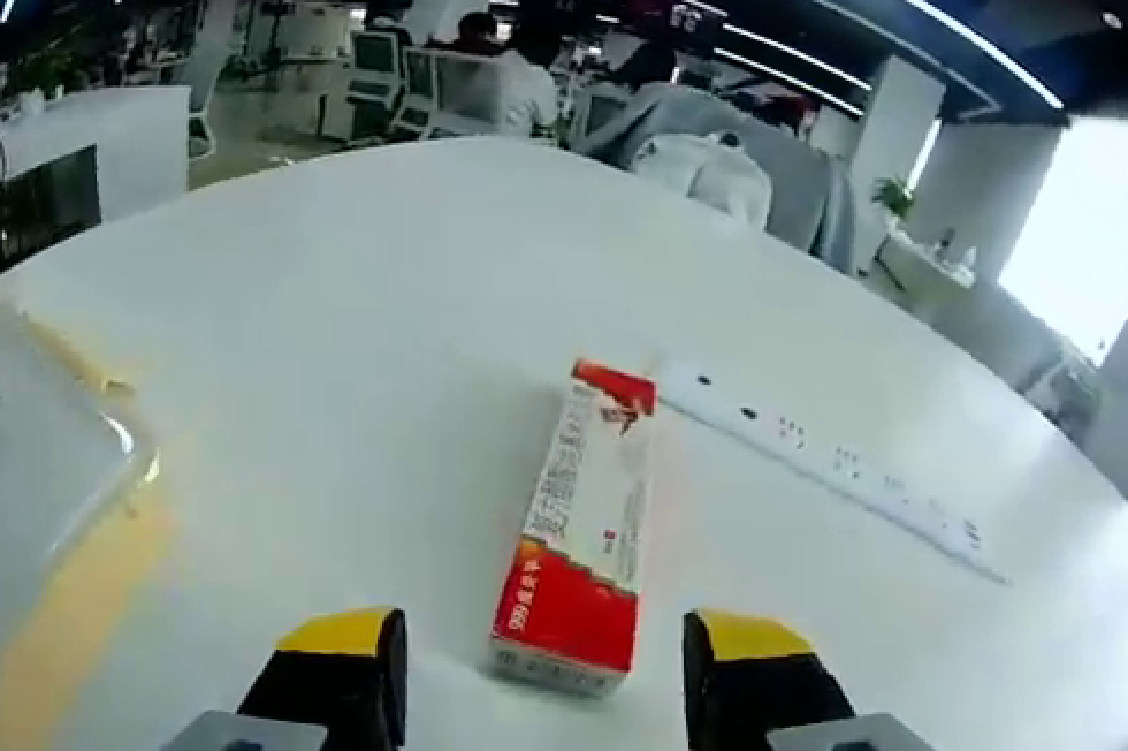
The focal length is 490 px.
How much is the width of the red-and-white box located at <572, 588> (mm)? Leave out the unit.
37

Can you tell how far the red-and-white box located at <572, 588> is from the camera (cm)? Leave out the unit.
13.1

